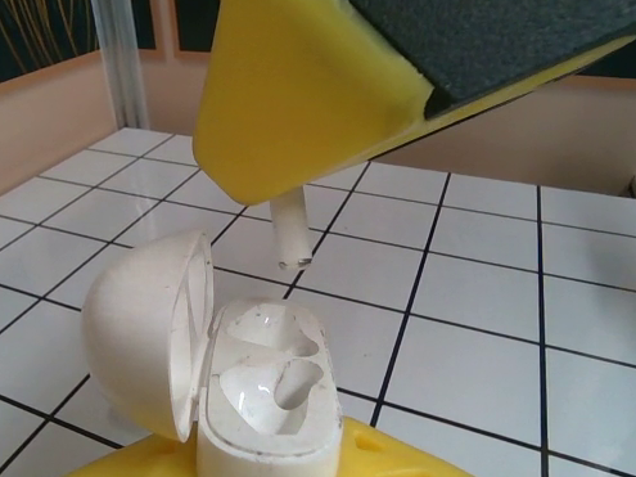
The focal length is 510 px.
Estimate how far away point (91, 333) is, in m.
0.07
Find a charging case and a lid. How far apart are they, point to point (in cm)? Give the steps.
Charging case: at (247, 369), depth: about 7.5 cm
Lid: at (148, 307), depth: about 6.7 cm
Difference in the image plane: about 1.6 cm
Depth difference = 7.5 - 6.7 = 0.8 cm
Distance = sqrt(difference in the image plane^2 + depth difference^2) = sqrt(1.6^2 + 0.8^2) = 1.8 cm
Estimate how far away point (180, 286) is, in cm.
7.1
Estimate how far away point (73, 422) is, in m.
0.34
